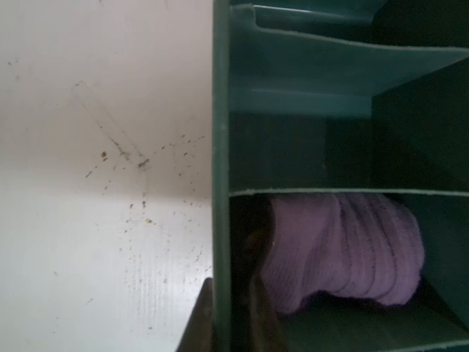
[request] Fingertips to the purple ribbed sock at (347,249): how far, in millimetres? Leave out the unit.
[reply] 53
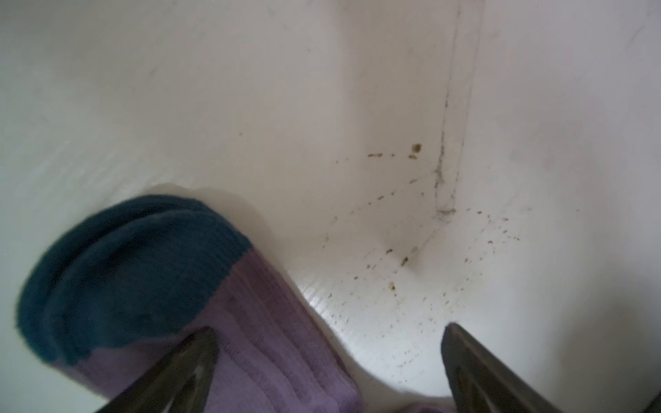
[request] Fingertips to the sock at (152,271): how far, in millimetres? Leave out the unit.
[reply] 67
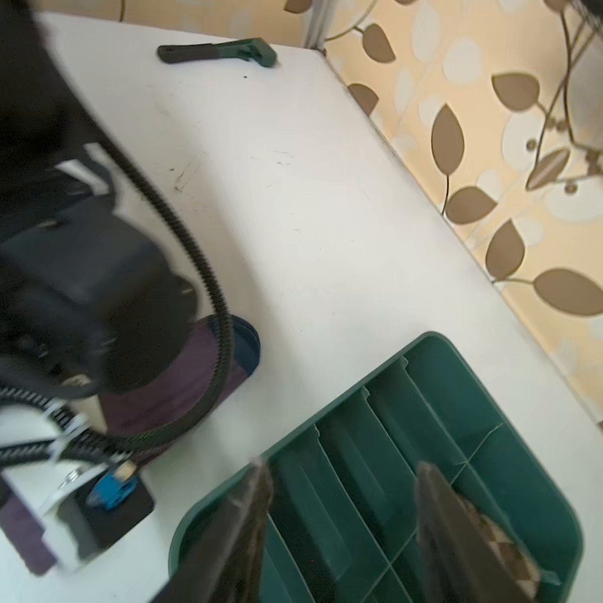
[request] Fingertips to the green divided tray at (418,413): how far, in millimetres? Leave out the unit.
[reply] 284
